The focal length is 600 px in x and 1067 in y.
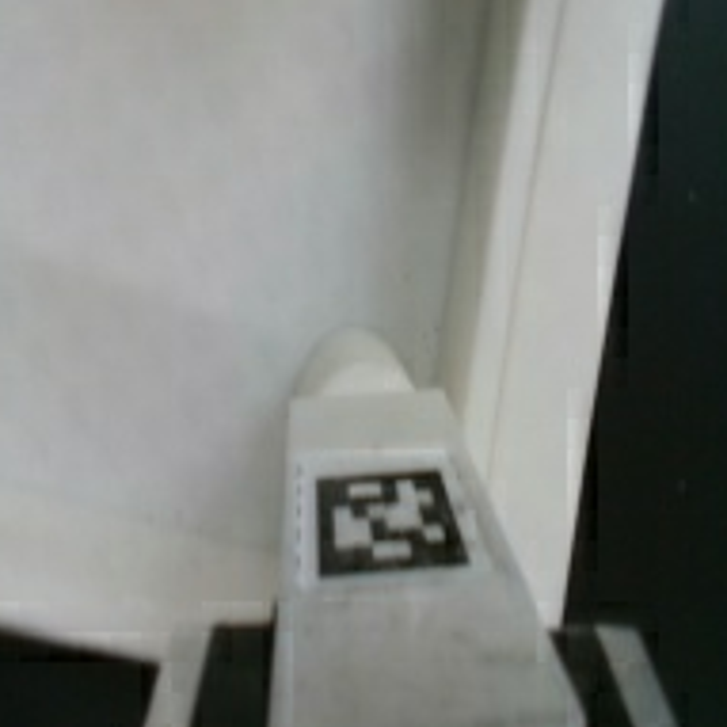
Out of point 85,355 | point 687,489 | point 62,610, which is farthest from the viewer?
point 687,489

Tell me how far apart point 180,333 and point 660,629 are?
5.47 inches

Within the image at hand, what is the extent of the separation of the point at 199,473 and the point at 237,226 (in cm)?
3.5

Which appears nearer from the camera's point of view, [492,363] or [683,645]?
[492,363]

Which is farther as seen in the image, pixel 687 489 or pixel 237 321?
pixel 687 489

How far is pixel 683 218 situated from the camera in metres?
0.160

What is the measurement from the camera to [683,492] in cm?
16.9

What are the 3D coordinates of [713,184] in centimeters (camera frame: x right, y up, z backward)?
(9.3, 2.7, -16.0)

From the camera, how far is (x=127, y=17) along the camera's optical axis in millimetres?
134

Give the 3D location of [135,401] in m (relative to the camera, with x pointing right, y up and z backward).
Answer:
(-0.054, -0.005, -0.143)

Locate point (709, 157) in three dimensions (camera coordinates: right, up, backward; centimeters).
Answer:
(9.1, 3.0, -15.9)

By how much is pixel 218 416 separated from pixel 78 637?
41mm

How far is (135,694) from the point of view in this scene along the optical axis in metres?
0.154

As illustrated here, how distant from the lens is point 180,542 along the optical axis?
0.145m

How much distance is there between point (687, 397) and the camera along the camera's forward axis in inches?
6.51

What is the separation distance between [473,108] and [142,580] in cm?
9.8

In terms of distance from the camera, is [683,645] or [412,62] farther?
[683,645]

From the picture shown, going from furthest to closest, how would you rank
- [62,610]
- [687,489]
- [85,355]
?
[687,489], [85,355], [62,610]

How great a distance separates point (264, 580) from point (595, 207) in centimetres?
8.7

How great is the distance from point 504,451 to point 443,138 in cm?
4.6

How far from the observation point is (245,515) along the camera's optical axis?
0.491 feet

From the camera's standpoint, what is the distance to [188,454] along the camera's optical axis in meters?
0.146

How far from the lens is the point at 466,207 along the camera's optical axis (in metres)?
0.143
